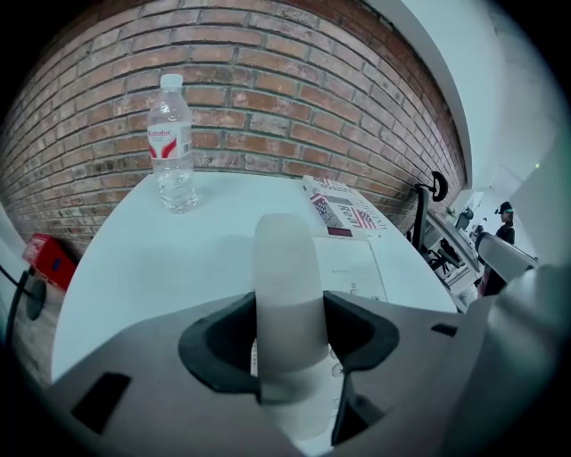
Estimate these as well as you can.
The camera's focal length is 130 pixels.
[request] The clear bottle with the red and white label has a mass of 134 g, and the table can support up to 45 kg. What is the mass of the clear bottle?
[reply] 134 g
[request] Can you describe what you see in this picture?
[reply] My gripper is around a white, rounded object above a white table that has a clear bottle and some printed items on it, with a curved-looking wall behind and a person in the background at the right.
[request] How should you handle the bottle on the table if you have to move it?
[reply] Gently, keeping it upright.
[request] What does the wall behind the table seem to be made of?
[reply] It seems to be made of reddish-brown bricks.
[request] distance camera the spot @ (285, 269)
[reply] I'd estimate 8.7 centimeters.
